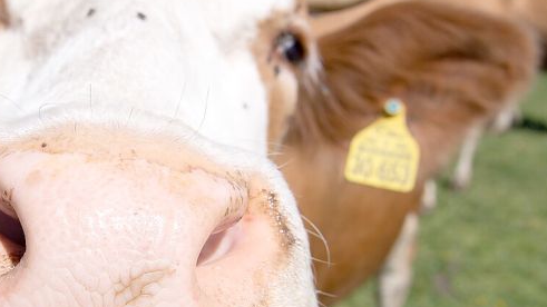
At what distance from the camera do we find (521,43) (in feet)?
9.15

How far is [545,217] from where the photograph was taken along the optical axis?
24.5 feet

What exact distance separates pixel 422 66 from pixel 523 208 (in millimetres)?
5339

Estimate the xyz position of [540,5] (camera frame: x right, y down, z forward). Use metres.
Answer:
(4.40, -2.44, 11.50)

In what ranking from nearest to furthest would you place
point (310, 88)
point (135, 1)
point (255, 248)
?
1. point (255, 248)
2. point (135, 1)
3. point (310, 88)

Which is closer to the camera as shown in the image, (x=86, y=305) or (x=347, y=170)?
(x=86, y=305)

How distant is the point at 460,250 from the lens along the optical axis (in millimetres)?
6291

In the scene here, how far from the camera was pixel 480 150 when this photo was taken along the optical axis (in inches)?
388

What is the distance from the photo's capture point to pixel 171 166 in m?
1.02

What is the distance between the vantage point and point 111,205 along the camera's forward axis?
924 mm

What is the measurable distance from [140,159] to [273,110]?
1084 millimetres

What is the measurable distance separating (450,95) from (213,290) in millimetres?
2248

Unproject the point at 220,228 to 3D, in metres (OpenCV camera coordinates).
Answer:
(-0.09, 0.12, 1.05)

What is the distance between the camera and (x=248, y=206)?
3.72 ft

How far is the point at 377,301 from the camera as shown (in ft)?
14.0

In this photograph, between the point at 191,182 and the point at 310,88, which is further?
the point at 310,88

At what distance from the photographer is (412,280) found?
5588mm

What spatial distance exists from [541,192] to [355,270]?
555cm

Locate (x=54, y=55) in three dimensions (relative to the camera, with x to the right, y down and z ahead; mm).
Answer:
(-499, -224, 1456)

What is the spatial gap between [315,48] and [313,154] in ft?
1.57

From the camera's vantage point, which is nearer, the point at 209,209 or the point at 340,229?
the point at 209,209

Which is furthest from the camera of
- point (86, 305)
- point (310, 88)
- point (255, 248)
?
point (310, 88)

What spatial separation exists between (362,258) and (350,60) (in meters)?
1.20
